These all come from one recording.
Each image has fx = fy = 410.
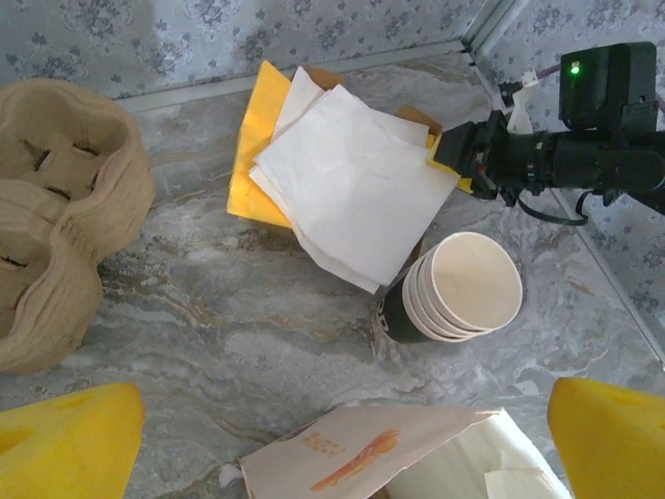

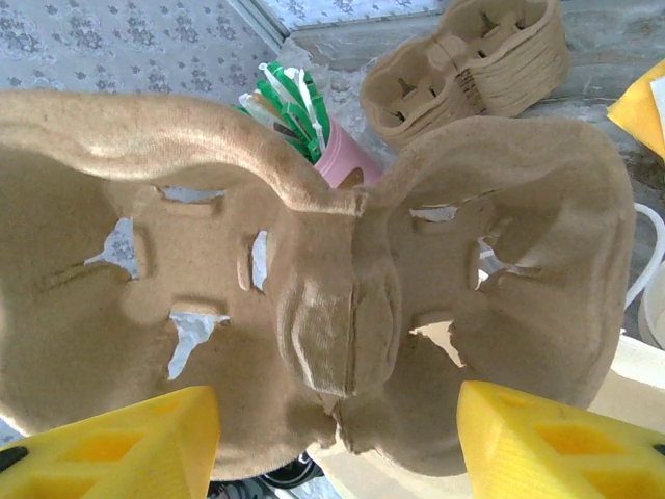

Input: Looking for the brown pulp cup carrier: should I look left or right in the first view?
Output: left
